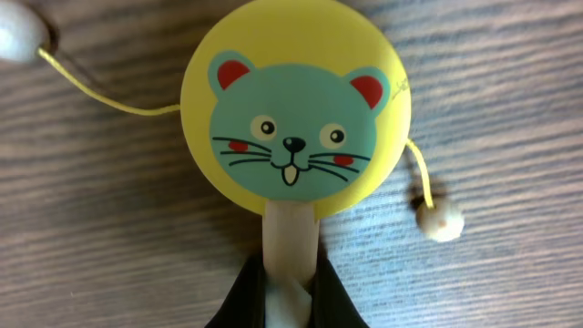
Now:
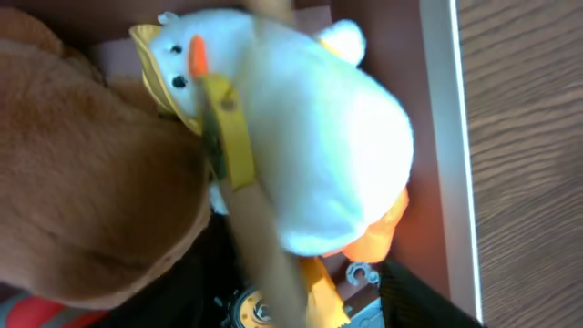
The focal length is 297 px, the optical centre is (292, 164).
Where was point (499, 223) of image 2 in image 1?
out of view
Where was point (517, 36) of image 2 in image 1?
out of view
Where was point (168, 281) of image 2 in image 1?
on the gripper
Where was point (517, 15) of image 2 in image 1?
out of view
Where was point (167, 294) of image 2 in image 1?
on the gripper
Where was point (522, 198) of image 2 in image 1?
out of view
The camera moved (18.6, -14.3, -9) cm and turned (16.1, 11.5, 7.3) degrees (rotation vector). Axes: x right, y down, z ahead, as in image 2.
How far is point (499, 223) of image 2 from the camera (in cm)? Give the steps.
In image 1: out of view, so can't triangulate
Depth by eye ≈ 22.0 cm
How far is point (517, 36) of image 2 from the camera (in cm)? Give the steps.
In image 1: out of view, so can't triangulate
Depth by eye ≈ 19.7 cm
